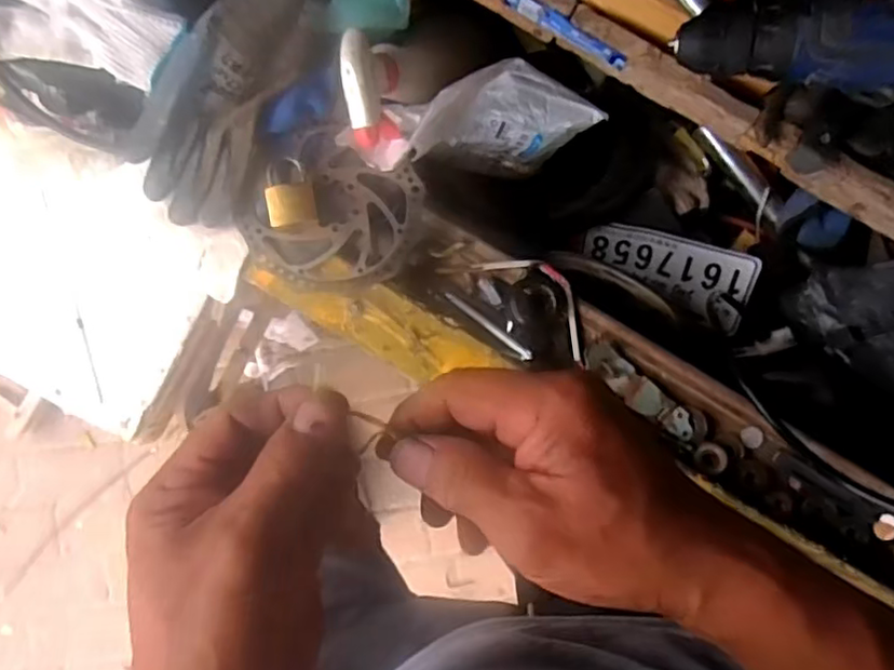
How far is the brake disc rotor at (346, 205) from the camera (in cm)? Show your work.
Opposite edges: (241, 206), (425, 206)
Real size ≈ 15.1 cm
Apparent size = 425 − 241 = 184 px
Focal length ≈ 690 px
Distance = focal length × real size / apparent size = 690 × 15.1 / 184 = 56.6 cm
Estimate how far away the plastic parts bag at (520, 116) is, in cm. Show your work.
Opposite edges: (410, 145), (607, 115)
Real size ≈ 19.1 cm
Apparent size = √((607 − 410)² + (145 − 115)²) = 199 px
Distance = focal length × real size / apparent size = 690 × 19.1 / 199 = 66.2 cm
